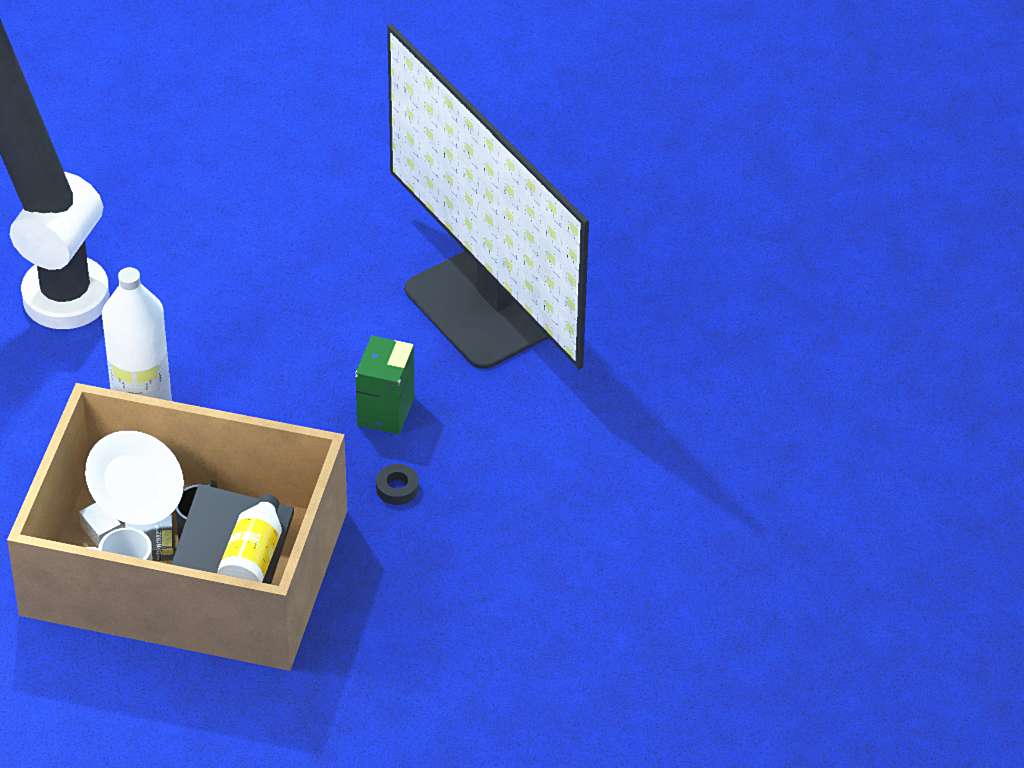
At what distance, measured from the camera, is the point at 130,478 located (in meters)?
4.90

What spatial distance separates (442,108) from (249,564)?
31.20 inches

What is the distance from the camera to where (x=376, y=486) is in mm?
5045

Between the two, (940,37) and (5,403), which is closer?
(5,403)

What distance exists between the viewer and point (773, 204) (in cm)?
545.8

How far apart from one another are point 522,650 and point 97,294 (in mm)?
917

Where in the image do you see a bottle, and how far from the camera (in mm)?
[136, 339], 4948 mm

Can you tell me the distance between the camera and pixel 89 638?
15.973 ft

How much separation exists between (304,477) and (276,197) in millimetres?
650

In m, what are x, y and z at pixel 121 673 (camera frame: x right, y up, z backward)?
(-0.546, -0.405, -4.828)

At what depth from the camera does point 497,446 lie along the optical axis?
511.5cm

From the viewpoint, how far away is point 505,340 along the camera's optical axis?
5.24m

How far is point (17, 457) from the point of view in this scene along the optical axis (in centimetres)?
509.0

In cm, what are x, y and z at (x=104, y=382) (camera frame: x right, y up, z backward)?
(-61.3, 0.2, -519.1)

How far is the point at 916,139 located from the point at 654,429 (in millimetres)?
763

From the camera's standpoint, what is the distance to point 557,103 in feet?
18.39

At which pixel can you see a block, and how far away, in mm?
(97, 523), 4960 mm

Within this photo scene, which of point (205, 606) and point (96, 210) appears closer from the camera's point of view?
point (205, 606)

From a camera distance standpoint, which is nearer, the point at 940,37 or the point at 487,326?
the point at 487,326
